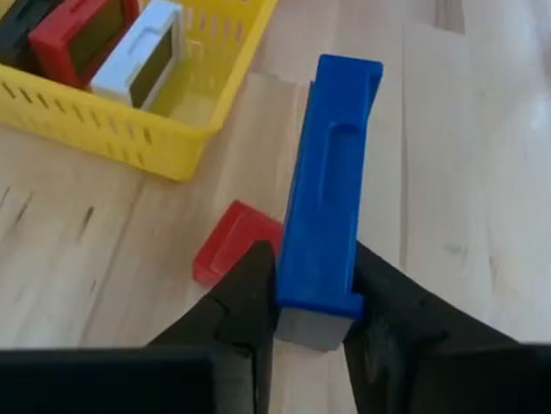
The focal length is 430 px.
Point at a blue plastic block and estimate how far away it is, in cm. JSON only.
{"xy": [315, 264], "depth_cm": 7.7}
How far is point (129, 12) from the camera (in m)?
0.223
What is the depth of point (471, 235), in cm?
20.5
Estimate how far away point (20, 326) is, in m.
0.157
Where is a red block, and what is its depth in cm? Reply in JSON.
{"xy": [75, 37], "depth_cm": 18.9}
